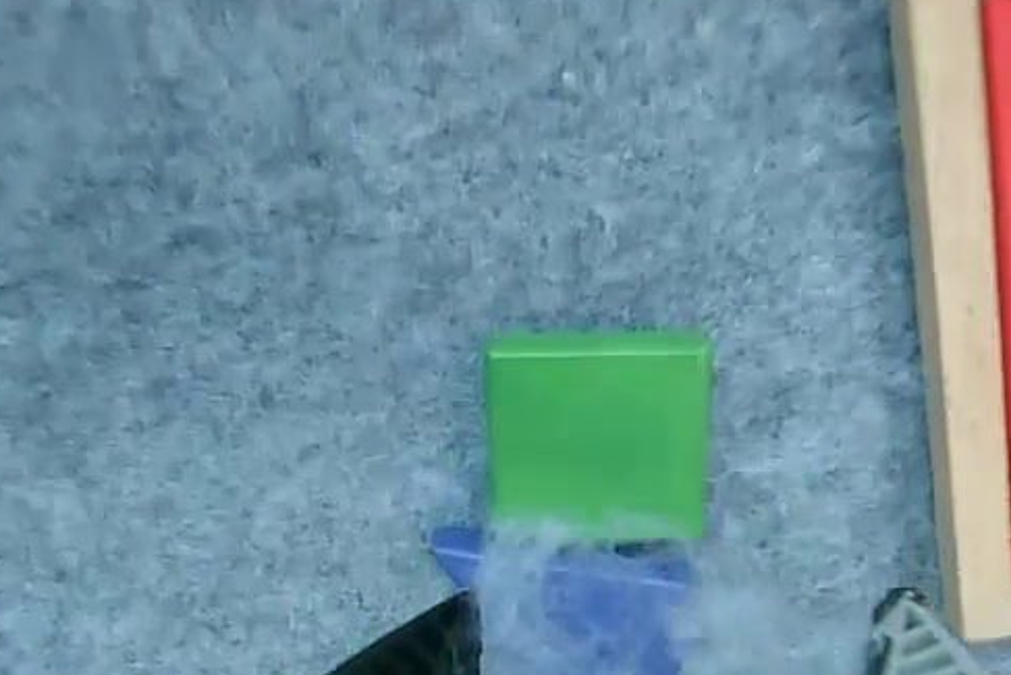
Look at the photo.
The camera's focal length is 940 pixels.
Operator: How wide is the green square, so I know how far to open the claw, in inches?
Robot: About 1.3 inches.
